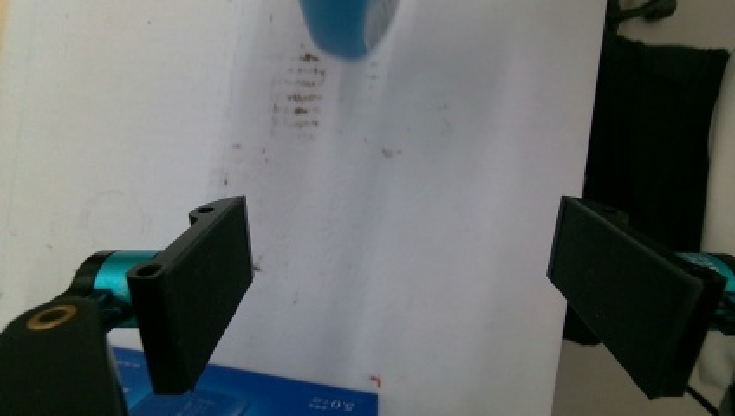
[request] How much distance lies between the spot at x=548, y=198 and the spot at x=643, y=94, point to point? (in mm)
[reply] 223 mm
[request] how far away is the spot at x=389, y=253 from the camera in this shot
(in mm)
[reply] 310 mm
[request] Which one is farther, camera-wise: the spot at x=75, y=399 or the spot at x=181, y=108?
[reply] The spot at x=181, y=108
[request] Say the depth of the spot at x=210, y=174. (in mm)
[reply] 316 mm
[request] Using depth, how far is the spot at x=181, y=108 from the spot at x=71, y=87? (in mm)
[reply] 98 mm
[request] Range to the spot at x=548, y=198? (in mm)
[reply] 307 mm
